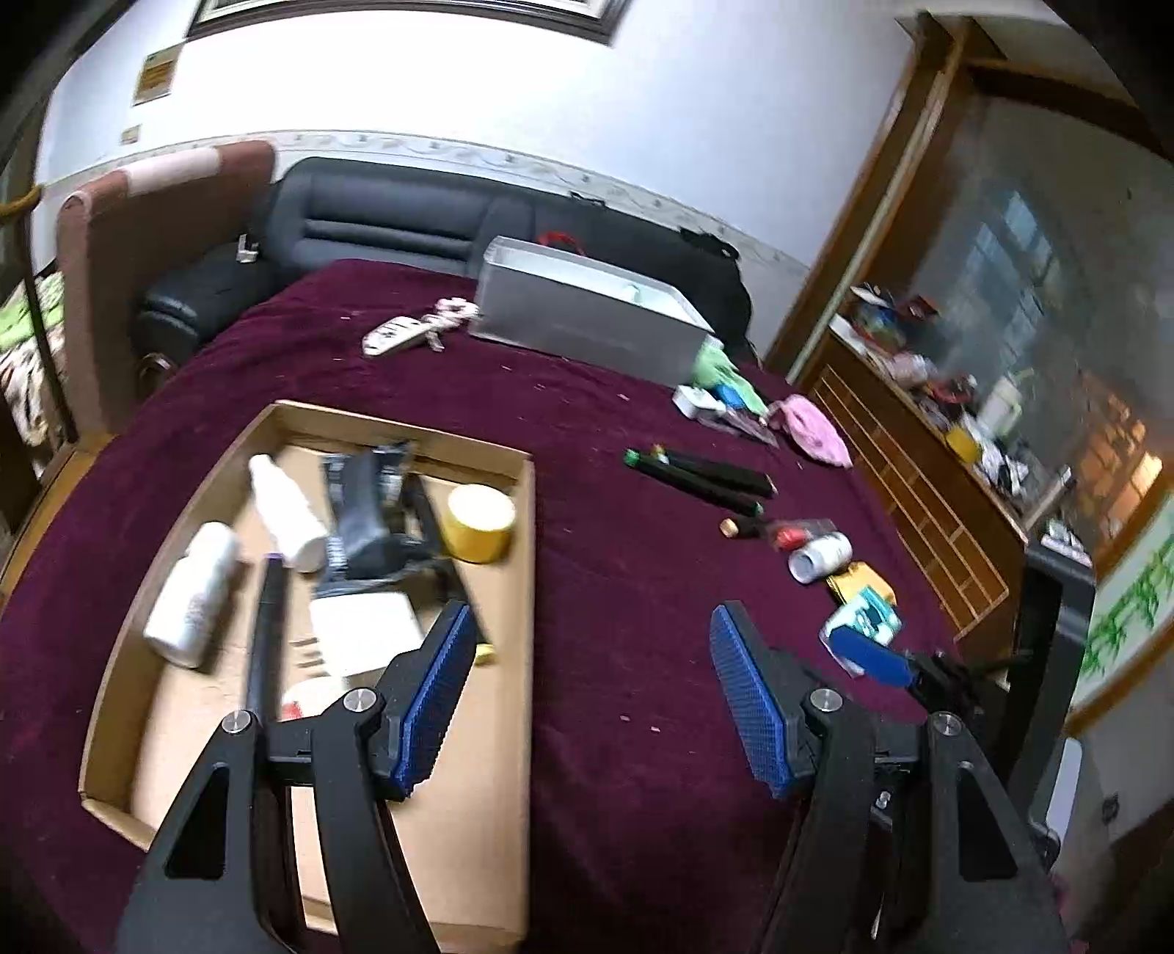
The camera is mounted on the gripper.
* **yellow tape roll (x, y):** 481,523
